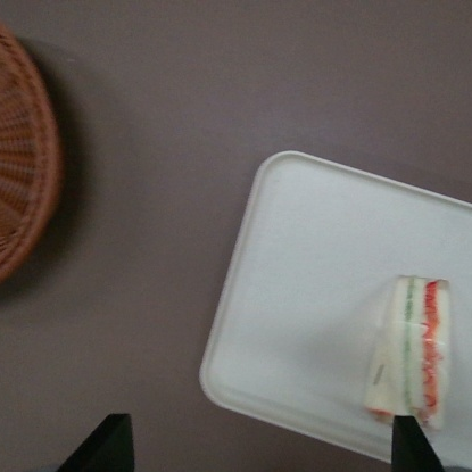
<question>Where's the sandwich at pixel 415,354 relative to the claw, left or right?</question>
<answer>right</answer>
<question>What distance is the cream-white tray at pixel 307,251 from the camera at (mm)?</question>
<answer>437</answer>
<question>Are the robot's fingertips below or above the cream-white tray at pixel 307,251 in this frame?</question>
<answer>below</answer>
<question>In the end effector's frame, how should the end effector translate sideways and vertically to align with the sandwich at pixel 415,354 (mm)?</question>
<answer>right 111, down 44</answer>
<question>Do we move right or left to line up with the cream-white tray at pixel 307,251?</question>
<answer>right</answer>
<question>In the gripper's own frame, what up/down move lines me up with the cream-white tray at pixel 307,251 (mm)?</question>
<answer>up 33</answer>
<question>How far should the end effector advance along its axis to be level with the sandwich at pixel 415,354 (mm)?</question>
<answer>198</answer>
